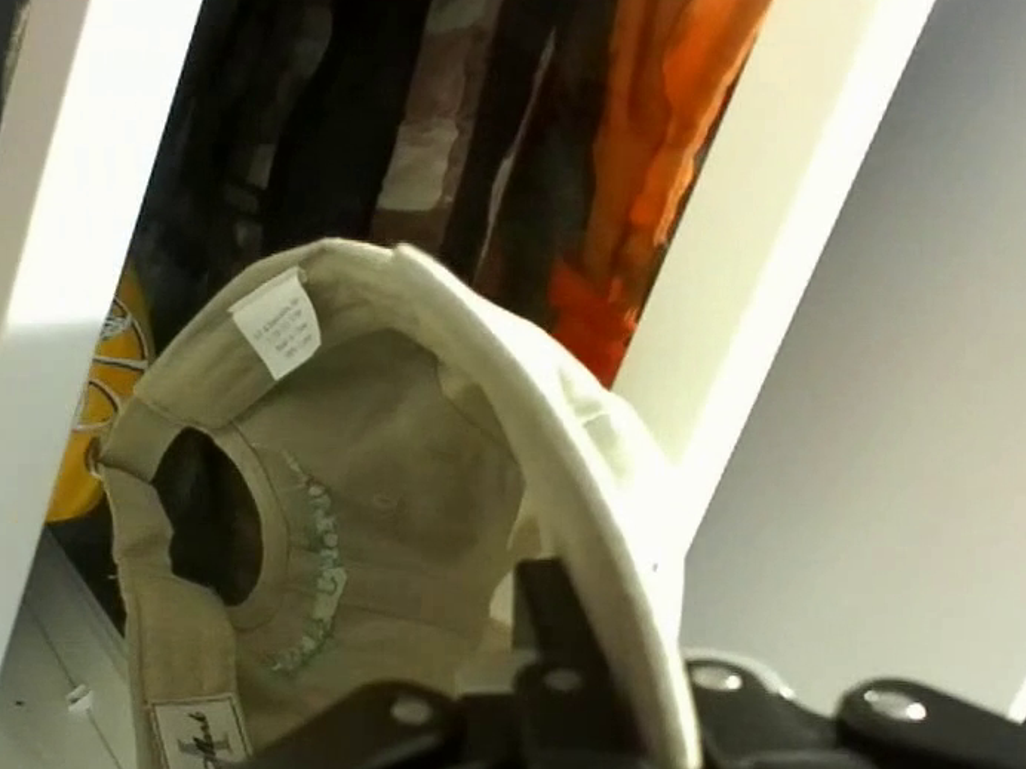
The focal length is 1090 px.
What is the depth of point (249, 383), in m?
0.201
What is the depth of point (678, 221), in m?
0.349
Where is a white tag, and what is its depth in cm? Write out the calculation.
Position in the image: (276, 323)
Endpoints: (259, 286), (309, 357)
Span in pixels = √((309 - 259)² + (357 - 286)²) = 87 px
Real span ≈ 1.5 cm
Distance = focal length · real span / span in pixels = 1090 · 1.5 / 87 = 18.8 cm
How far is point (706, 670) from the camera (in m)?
0.128
